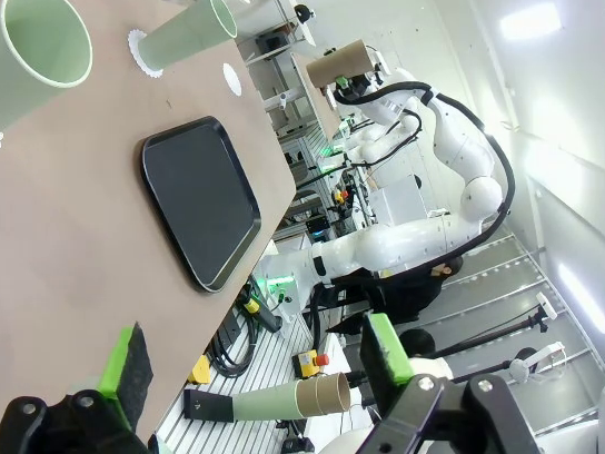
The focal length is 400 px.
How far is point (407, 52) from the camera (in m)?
4.43
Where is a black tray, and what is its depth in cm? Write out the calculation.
Position in the image: (190, 167)
Edge pixels: (173, 129), (234, 267)
Size in the image = √((234 − 173)² + (267 − 129)²) = 151 px
Actual size ≈ 25.9 cm
Distance = focal length × actual size ÷ size in the image = 400 × 25.9 ÷ 151 = 68.6 cm
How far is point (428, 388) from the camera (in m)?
0.10
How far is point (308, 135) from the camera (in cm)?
274.7
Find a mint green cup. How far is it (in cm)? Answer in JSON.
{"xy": [27, 28], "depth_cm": 25.5}
